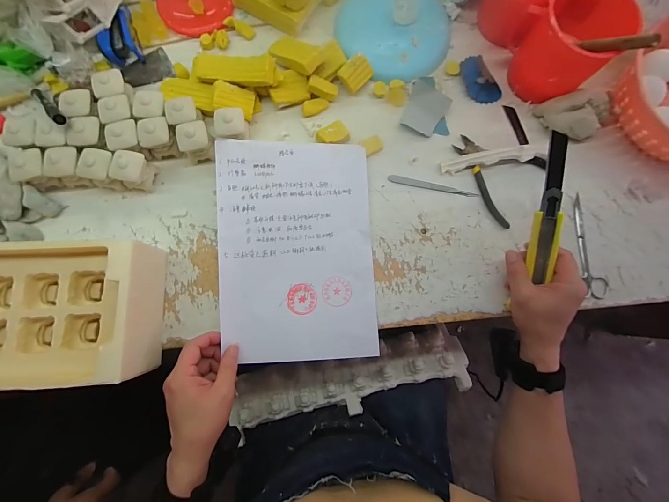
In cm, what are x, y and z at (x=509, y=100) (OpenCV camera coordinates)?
(27.8, -23.8, 48.8)

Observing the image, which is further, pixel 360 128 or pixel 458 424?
pixel 458 424

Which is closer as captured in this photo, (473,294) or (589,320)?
(473,294)

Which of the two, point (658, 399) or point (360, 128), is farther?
point (658, 399)

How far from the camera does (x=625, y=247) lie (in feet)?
1.459

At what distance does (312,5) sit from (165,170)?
1.126ft

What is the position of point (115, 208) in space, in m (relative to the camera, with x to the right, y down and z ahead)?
(-0.313, -0.061, 0.440)

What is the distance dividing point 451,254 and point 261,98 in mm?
370

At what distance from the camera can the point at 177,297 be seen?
1.381 feet

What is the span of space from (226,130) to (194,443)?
1.262 ft

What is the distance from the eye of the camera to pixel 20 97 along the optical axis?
18.07 inches

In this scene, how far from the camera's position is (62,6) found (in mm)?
406

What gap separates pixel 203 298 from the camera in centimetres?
42.2

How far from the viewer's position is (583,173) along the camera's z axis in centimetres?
47.1

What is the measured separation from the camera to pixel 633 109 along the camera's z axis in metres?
0.444

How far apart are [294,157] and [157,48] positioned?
29.6cm

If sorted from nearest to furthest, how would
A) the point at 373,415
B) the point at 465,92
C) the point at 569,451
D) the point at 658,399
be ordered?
the point at 569,451, the point at 465,92, the point at 373,415, the point at 658,399

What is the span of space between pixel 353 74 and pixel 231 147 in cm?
21.3

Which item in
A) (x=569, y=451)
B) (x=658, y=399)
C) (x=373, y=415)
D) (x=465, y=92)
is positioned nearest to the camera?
(x=569, y=451)

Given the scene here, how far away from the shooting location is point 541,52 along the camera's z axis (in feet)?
1.373

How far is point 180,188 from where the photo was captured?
0.451 metres

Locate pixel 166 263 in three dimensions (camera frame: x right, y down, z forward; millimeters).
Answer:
(-233, 18, 426)

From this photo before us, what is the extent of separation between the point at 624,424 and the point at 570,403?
15.6 centimetres
